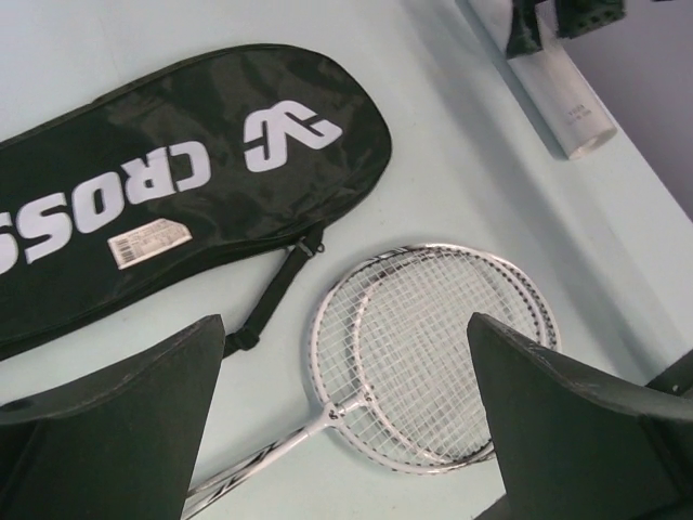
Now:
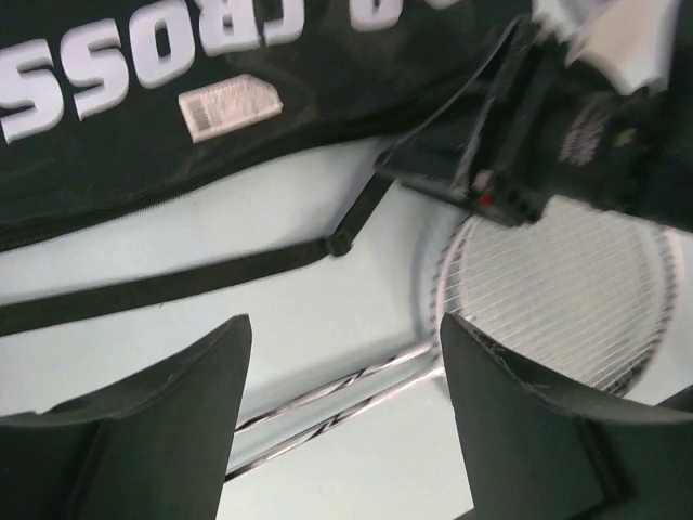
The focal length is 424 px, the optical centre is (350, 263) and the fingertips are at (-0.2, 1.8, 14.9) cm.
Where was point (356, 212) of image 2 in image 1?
[261, 310]
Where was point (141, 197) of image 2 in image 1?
[77, 319]
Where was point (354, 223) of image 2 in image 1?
[260, 319]
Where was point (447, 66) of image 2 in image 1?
[326, 191]
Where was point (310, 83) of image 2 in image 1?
[214, 218]
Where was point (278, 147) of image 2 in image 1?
[191, 267]
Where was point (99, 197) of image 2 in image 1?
[42, 323]
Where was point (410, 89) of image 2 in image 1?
[298, 211]
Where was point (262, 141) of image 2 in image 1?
[176, 264]
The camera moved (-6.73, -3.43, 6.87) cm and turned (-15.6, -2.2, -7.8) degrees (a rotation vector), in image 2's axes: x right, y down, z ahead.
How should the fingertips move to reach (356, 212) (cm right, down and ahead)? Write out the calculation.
Same point in image 1: (261, 310)
Lens distortion: small
Without the rotation = (261, 310) rotated by (15.6, 2.2, 7.8) degrees = (279, 183)
Shift in x = 279 - 356 = -77 px
Pixels from centre = 279 - 350 = -71 px
Depth = (focal length * move right - pixels from centre * move ahead) / shift = (424 * (-6.73) - (-71) * 6.87) / (-77) = (-2853.52 - (-487.77)) / (-77) = -2365.75 / (-77) = 30.7 cm
Right of the camera = (x - centre x) * depth / focal length = (356 - 350) * 30.7 / 424 = 0.4 cm
Down from the camera = (y - centre y) * depth / focal length = (212 - 263) * 30.7 / 424 = -3.7 cm
Offset = (right, down, depth) - fingertips = (0.4, -3.7, 30.7) - (-0.2, 1.8, 14.9) = (0.6, -5.5, 15.8) cm
Between the fingers? no
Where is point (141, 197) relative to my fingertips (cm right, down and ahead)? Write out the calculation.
Same point in image 1: (77, 319)
Lens distortion: small
Without the rotation = (77, 319) rotated by (15.6, 2.2, 7.8) degrees = (99, 167)
Shift in x = 99 - 141 = -42 px
Pixels from centre = 99 - 350 = -251 px
Depth = (focal length * move right - pixels from centre * move ahead) / shift = (424 * (-6.73) - (-251) * 6.87) / (-42) = (-2853.52 - (-1724.37)) / (-42) = -1129.15 / (-42) = 26.9 cm
Right of the camera = (x - centre x) * depth / focal length = (141 - 350) * 26.9 / 424 = -13.3 cm
Down from the camera = (y - centre y) * depth / focal length = (197 - 263) * 26.9 / 424 = -4.2 cm
Offset = (right, down, depth) - fingertips = (-13.3, -4.2, 26.9) - (-0.2, 1.8, 14.9) = (-13.1, -6.0, 12.0) cm
Between the fingers? no
